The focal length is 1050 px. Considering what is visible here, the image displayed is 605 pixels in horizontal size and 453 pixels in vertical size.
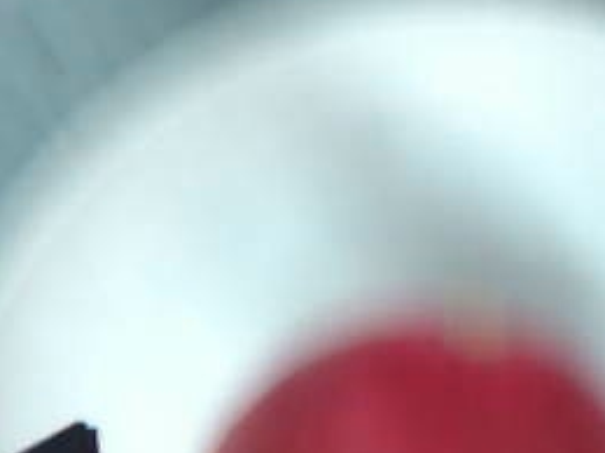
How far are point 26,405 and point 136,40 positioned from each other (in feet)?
0.258

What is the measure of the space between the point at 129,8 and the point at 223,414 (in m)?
0.090

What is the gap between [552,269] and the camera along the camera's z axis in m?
0.206

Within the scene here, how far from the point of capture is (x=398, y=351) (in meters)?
0.181

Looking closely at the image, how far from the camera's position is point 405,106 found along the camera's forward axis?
212mm

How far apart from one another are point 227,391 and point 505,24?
0.300ft

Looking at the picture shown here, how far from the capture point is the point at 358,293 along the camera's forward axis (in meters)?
0.215

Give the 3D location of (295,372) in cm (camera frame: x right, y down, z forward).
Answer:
(-0.1, 2.6, 18.8)

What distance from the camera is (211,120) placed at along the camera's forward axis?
0.216m

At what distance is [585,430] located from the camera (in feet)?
0.568

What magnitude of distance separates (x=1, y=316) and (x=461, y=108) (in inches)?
3.84

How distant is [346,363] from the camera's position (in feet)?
0.597

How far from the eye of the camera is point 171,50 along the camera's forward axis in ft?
0.763

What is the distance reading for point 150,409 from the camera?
0.220 metres

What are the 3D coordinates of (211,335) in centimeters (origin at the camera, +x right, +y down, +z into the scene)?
(-1.8, 2.2, 22.1)

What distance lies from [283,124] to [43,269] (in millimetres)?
55

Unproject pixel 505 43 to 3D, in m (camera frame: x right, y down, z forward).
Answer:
(0.038, -0.035, 0.196)
